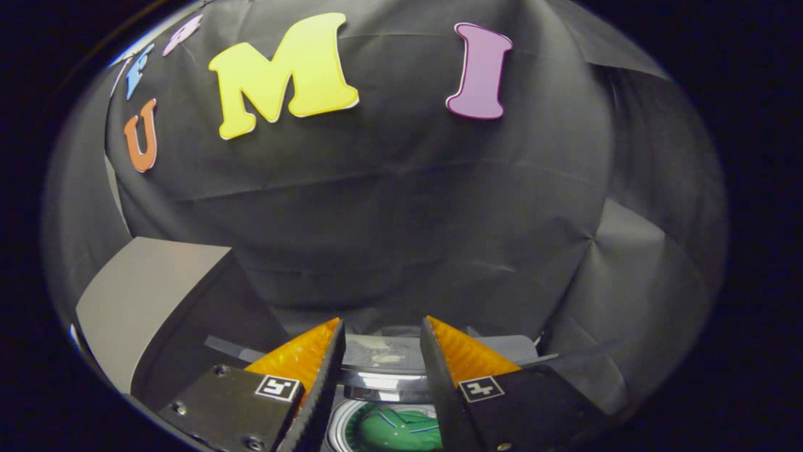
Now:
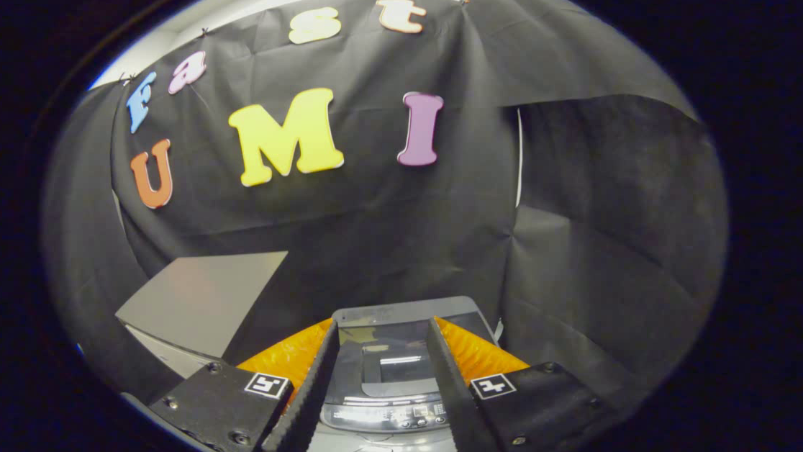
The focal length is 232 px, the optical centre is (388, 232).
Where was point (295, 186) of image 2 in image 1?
[289, 138]
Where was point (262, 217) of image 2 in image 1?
[248, 181]
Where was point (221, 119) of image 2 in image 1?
[204, 65]
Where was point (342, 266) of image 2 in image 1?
[353, 251]
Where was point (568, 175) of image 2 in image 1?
[668, 171]
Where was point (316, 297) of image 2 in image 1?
[319, 285]
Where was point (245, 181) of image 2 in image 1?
[224, 133]
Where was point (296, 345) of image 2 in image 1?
on the gripper
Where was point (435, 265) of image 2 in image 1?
[480, 261]
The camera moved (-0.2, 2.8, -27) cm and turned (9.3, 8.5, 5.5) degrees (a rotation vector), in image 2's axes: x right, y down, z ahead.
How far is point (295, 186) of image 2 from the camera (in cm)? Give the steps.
In image 1: (289, 138)
Lens distortion: too large to triangulate
Depth ≈ 70.1 cm
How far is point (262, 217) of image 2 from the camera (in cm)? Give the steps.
In image 1: (248, 181)
Lens distortion: too large to triangulate
Depth ≈ 73.4 cm
